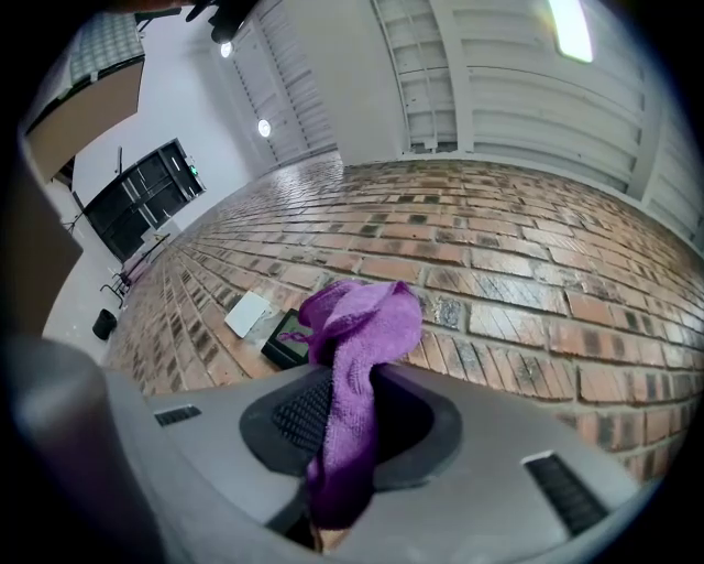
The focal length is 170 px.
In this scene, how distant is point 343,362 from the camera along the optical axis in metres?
0.088

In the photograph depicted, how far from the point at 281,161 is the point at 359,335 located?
6.483m

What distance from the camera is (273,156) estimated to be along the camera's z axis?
15.085 feet

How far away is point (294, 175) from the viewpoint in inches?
61.40

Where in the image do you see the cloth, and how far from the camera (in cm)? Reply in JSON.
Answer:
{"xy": [358, 354], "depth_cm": 9.1}

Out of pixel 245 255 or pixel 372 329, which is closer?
pixel 372 329

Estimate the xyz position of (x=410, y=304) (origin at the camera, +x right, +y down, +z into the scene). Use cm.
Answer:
(3.9, 1.7, 10.7)

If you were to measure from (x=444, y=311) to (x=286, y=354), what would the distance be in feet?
0.757

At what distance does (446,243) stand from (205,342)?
0.563 metres

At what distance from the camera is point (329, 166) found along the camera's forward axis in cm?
128.3

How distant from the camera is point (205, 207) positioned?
12.476 ft

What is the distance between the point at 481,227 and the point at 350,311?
1.205 feet

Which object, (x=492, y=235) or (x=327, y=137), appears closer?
(x=492, y=235)

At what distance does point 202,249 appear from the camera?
0.831 meters

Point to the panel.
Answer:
(288, 339)

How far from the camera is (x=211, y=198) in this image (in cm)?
388.1

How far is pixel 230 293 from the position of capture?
0.389 meters

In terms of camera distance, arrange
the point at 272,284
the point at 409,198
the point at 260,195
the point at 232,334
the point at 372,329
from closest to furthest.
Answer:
the point at 372,329
the point at 232,334
the point at 272,284
the point at 409,198
the point at 260,195

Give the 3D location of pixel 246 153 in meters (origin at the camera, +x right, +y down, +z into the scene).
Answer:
(-3.529, -4.187, 4.180)
